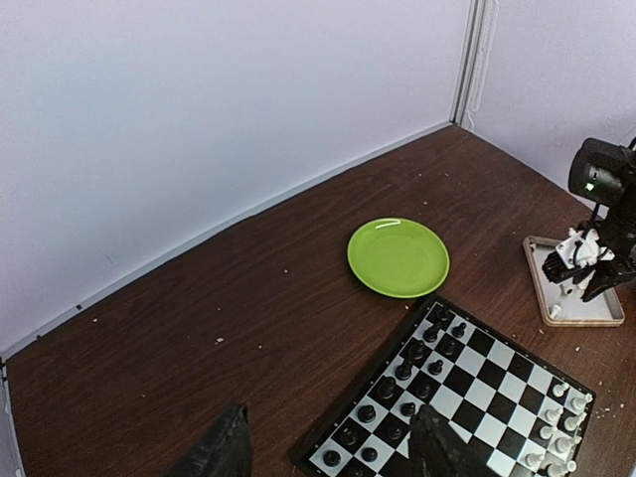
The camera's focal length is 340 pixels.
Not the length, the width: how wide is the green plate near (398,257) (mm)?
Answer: Something like 151 mm.
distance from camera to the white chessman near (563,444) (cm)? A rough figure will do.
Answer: The camera is 28 cm from the white chessman near (563,444).
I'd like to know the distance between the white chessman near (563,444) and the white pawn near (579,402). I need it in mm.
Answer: Close to 62 mm.
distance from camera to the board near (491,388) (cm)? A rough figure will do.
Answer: I'd estimate 34 cm.
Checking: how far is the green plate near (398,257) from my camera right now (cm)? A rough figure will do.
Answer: The depth is 49 cm.
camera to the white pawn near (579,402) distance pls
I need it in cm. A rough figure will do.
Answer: 31 cm from the camera.
